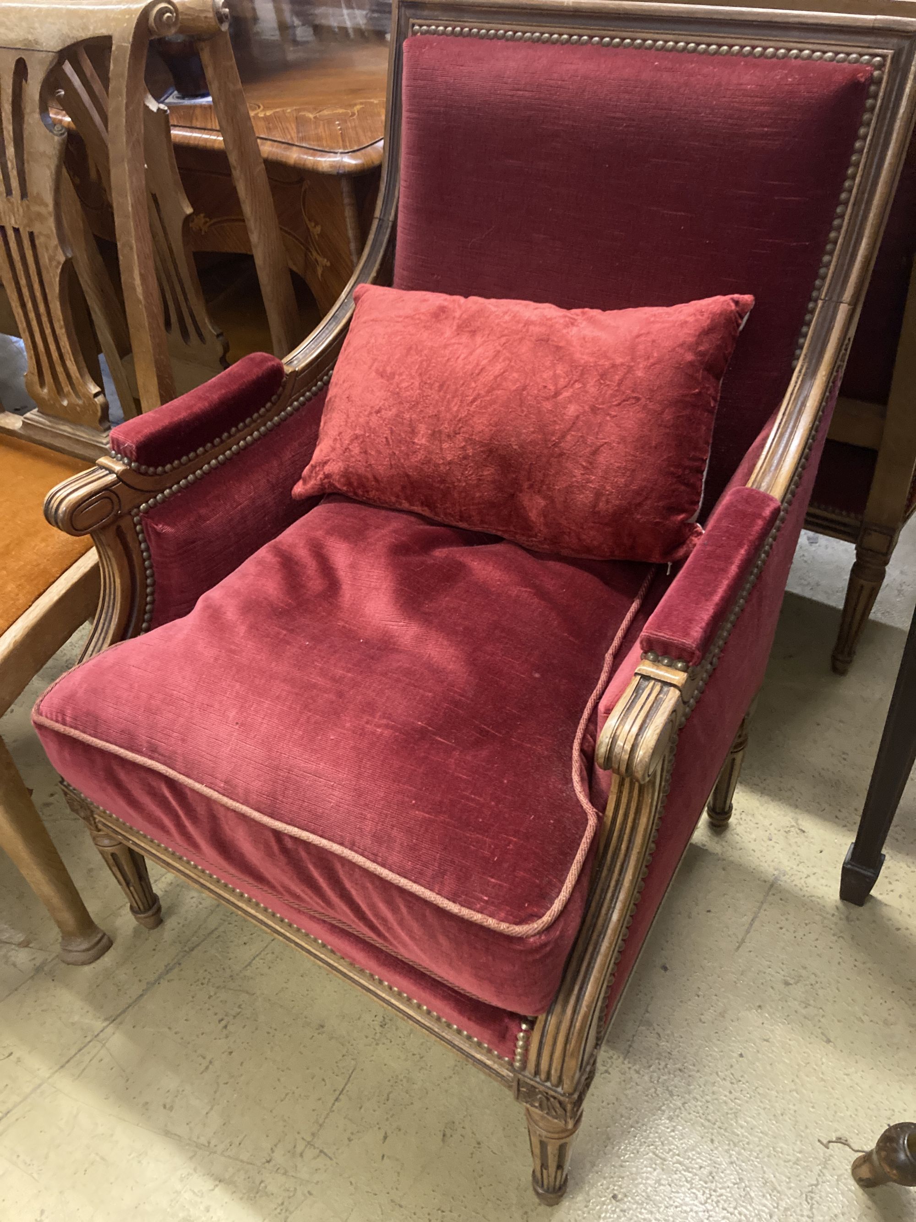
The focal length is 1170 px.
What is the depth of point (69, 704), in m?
1.226
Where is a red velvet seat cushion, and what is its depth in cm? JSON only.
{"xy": [373, 738], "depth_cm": 111.0}
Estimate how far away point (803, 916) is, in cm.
148.8
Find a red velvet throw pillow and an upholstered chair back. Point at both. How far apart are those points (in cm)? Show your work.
Red velvet throw pillow: at (528, 417), depth ≈ 125.6 cm
Upholstered chair back: at (633, 185), depth ≈ 130.4 cm
Difference in the image plane ≈ 29.2 cm
Depth difference = 130.4 - 125.6 = 4.8 cm
Straight-line distance = sqrt(difference in the image plane^2 + depth difference^2) = sqrt(29.2^2 + 4.8^2) = 29.6 cm
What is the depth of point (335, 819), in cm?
108.4
